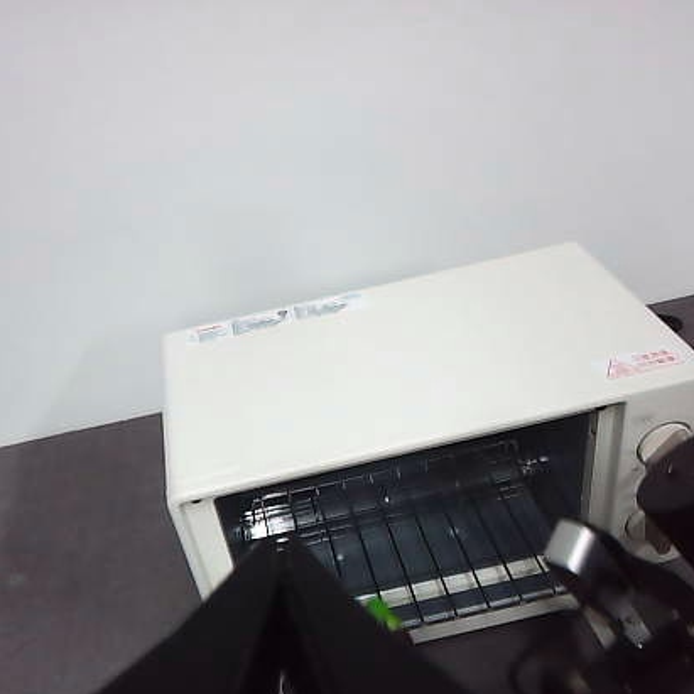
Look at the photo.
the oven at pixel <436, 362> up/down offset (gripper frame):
down 0.090 m
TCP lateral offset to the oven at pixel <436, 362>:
right 0.110 m
